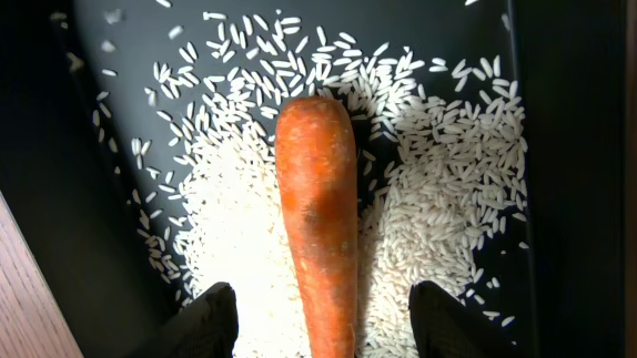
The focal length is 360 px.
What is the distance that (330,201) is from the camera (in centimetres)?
12.3

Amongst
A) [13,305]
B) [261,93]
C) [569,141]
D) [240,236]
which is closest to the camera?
[569,141]

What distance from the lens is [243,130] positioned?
14.3 centimetres

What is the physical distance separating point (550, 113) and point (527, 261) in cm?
6.3

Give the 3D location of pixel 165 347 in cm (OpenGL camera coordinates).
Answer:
(-2.6, -2.9, -6.1)

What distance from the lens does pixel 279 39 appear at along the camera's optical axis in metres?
0.131

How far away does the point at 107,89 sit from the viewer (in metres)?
0.145

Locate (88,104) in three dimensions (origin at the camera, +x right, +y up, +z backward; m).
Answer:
(-0.095, 0.031, -0.147)

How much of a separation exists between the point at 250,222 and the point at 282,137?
5.0 centimetres

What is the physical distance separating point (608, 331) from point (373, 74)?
121mm

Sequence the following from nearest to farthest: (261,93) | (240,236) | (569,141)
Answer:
(569,141) → (261,93) → (240,236)

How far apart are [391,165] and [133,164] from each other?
0.109 m

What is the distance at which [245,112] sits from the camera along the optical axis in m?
0.141

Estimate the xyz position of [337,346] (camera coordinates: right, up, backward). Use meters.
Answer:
(0.008, -0.070, -0.151)

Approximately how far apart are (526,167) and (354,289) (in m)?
0.081

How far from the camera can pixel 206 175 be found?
0.151 m

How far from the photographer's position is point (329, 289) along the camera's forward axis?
13.6 centimetres

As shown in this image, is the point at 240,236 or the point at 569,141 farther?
the point at 240,236

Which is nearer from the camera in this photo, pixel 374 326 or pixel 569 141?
pixel 569 141

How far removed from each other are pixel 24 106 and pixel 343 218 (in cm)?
12.0

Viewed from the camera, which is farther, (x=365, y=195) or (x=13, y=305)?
(x=13, y=305)

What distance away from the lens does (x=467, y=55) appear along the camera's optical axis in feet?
0.413

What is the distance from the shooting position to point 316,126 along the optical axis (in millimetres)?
117
